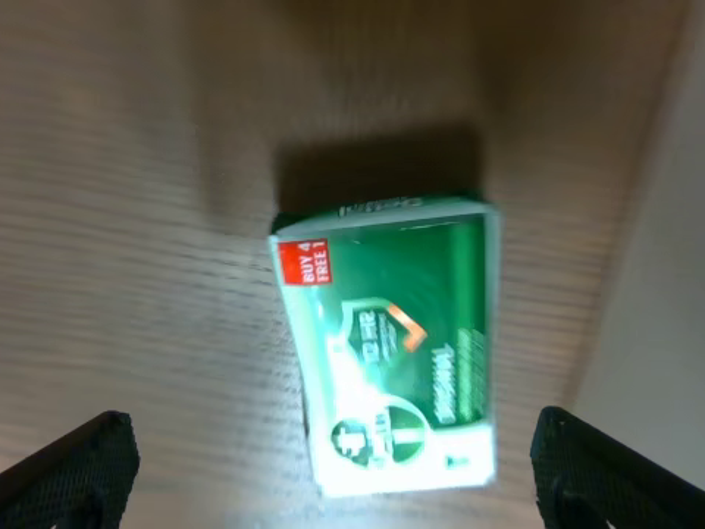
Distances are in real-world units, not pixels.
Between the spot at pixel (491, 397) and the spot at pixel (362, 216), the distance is 63 mm.
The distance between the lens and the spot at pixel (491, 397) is 134 mm.
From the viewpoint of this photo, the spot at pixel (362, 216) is 118 mm away.
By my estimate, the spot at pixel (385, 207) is 124 mm from the camera.
